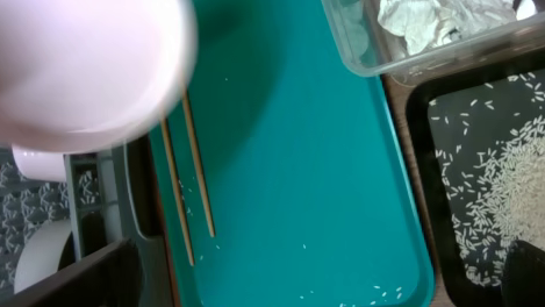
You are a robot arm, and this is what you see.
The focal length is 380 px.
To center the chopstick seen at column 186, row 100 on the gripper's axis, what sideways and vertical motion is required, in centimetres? Left 16.7 centimeters, down 9.7 centimeters.
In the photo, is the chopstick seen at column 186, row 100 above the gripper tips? Yes.
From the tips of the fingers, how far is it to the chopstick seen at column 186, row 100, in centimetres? About 40.6 centimeters.
